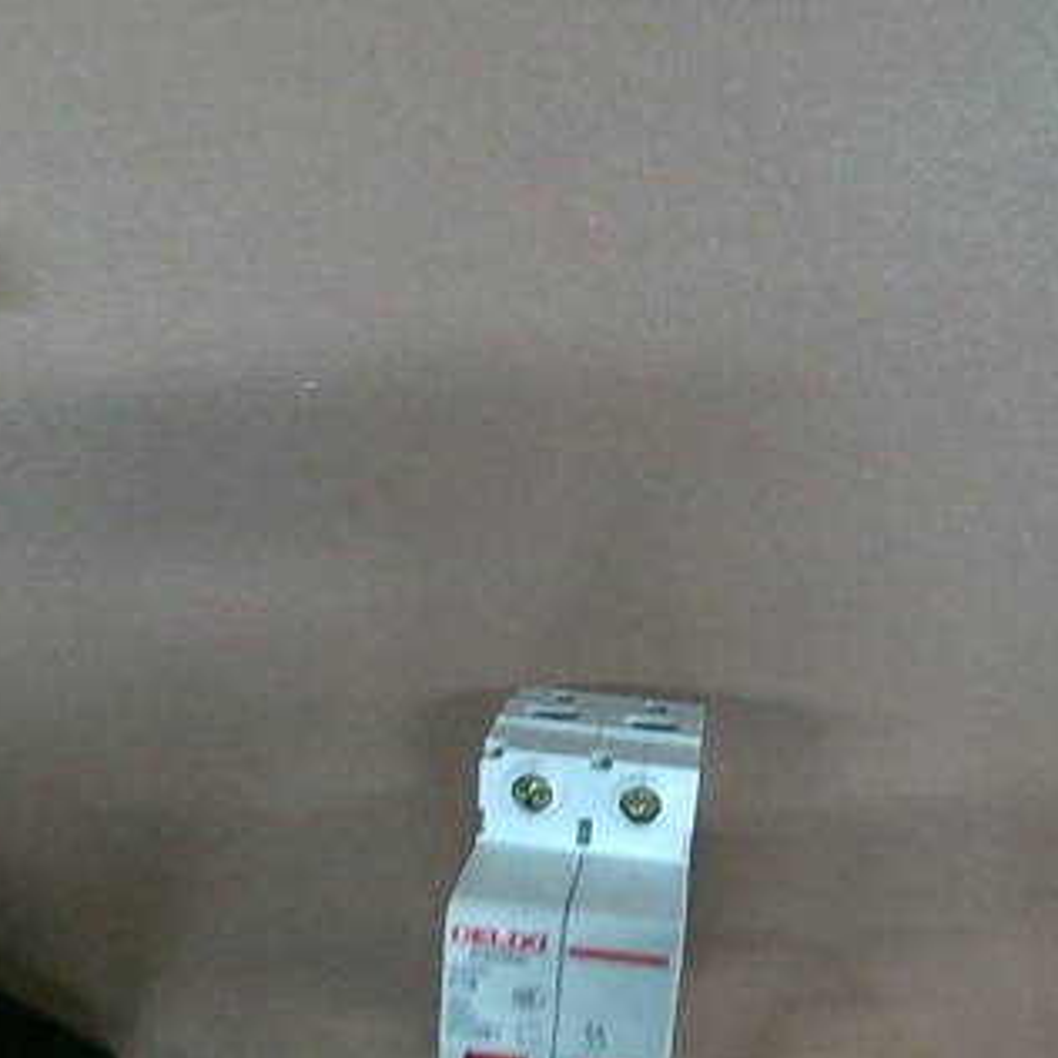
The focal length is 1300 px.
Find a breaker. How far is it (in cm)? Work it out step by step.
Location: (564, 939)
Edges: (445, 930), (682, 956)
Size in the image = √((682 − 445)² + (956 − 930)²) = 238 px
True size ≈ 3.6 cm
Distance = focal length × true size / size in the image = 1300 × 3.6 / 238 = 19.7 cm
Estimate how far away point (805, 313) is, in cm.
22.9
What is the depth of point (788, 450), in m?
0.236
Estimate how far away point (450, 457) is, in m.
0.240
